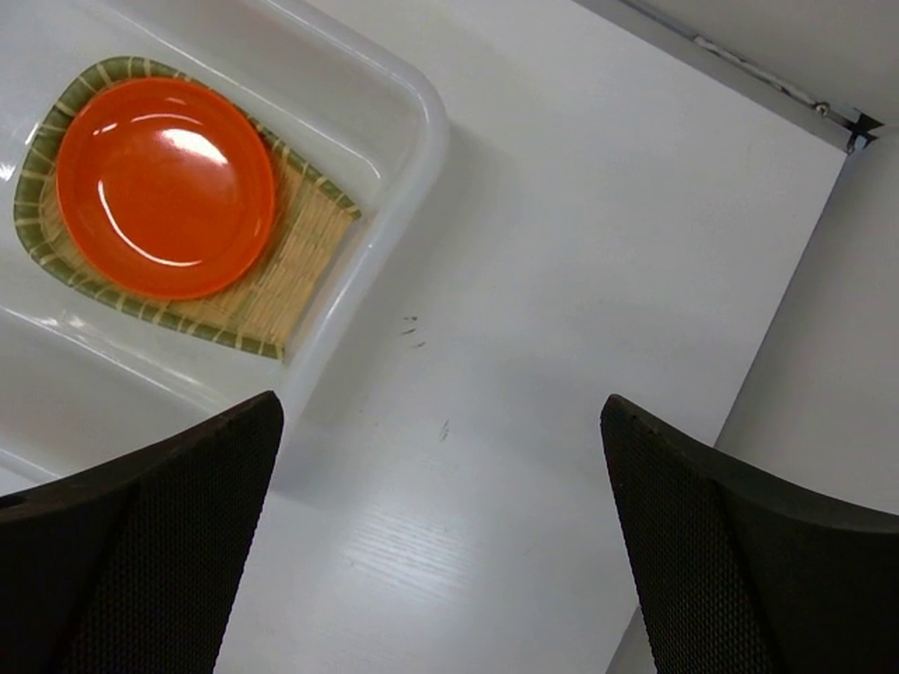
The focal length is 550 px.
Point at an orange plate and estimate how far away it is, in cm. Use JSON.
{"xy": [166, 183], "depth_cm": 38.7}
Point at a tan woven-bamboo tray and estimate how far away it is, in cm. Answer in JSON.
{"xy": [250, 316], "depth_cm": 40.2}
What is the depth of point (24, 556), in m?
0.063
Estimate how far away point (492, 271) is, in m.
0.455
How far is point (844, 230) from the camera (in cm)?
49.2
